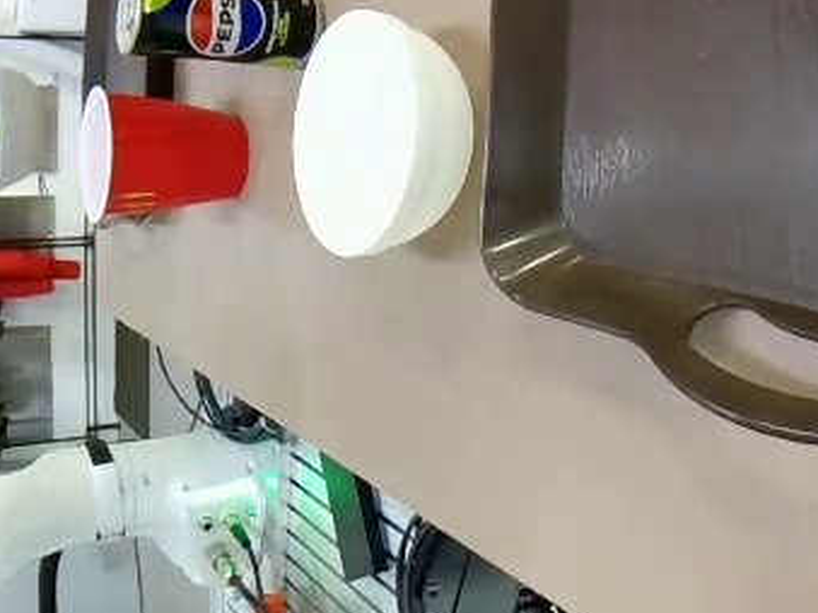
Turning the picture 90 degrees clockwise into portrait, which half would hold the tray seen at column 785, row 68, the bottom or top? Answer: Bottom.
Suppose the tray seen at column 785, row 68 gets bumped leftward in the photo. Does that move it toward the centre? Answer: Yes.
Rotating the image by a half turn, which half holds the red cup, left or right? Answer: Right.
